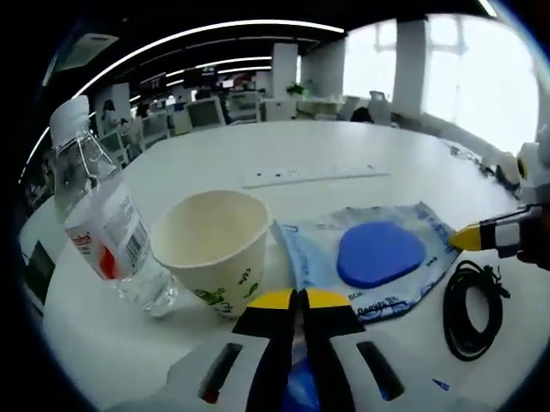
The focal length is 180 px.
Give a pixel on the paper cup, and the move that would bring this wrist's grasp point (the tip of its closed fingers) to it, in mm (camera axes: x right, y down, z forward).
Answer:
(213, 245), offset (-58, -26, 2)

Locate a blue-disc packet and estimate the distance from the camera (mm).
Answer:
[369,257], 159 mm

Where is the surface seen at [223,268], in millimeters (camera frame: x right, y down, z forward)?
(-33, 27, 78)

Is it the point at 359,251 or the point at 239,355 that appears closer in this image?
the point at 239,355

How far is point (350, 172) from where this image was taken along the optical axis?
0.331 meters

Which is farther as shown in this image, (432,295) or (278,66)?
(278,66)

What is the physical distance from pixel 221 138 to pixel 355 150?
0.429 m

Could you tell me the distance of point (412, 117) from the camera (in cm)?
203.2

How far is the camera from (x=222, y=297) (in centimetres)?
9.5

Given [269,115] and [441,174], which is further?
[269,115]

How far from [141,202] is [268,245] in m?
0.268

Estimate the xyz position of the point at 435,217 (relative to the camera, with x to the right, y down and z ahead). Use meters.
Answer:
(0.189, 0.008, 0.191)

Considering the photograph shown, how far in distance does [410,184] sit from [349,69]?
4.304m

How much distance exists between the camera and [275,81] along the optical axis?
4371 mm

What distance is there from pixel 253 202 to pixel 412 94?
119.88 inches

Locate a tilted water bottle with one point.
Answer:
[99,219]

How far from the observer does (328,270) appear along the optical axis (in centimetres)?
15.3

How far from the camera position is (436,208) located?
249mm

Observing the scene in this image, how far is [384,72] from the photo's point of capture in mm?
2223

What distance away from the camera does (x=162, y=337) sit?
9.5cm
